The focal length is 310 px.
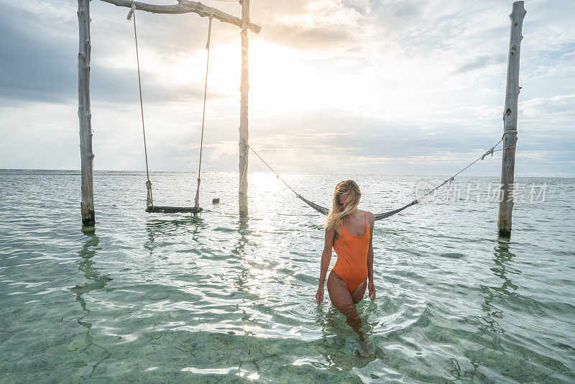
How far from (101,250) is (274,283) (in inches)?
209

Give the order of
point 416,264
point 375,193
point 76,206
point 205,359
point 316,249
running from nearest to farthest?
point 205,359, point 416,264, point 316,249, point 76,206, point 375,193

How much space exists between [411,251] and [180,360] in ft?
24.7

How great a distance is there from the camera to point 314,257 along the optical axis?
27.7ft

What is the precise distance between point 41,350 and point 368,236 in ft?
14.3

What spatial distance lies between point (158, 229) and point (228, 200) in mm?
13344

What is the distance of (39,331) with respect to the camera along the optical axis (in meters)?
4.14

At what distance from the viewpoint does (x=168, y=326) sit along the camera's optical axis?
4.36 m

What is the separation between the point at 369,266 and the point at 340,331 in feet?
3.34

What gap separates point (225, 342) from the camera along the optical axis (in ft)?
13.1

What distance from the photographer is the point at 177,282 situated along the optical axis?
6141mm

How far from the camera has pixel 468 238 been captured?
11.2m

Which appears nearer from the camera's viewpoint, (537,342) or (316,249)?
(537,342)

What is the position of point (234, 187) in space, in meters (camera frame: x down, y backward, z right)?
(-0.73, -47.97, -8.30)

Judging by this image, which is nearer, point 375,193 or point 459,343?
point 459,343

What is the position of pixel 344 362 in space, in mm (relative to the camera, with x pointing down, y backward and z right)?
(2009, -3609, 675)

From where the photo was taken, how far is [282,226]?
1324cm

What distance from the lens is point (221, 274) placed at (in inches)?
267

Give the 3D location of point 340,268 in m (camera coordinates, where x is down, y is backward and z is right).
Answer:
(1.08, -4.31, 0.75)

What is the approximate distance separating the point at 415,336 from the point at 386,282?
2219 mm

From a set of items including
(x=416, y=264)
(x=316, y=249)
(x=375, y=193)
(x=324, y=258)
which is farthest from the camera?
(x=375, y=193)

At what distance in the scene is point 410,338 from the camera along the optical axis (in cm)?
420

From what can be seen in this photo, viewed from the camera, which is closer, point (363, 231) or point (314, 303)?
point (363, 231)
